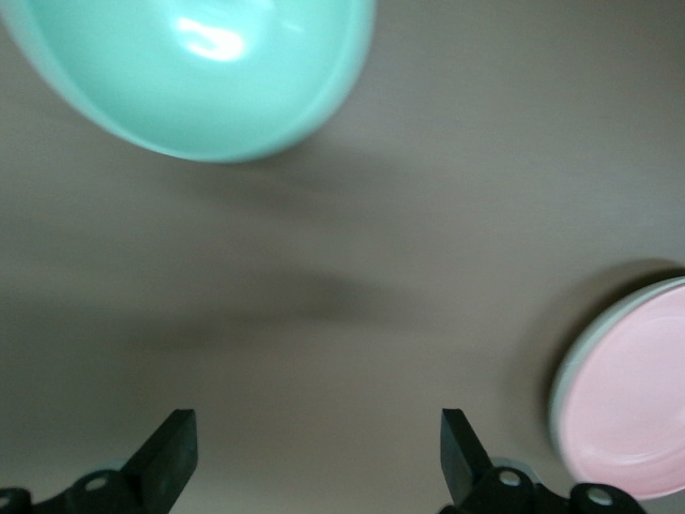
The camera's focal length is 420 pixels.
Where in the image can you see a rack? I don't see the rack anywhere in the frame.
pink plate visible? Yes.
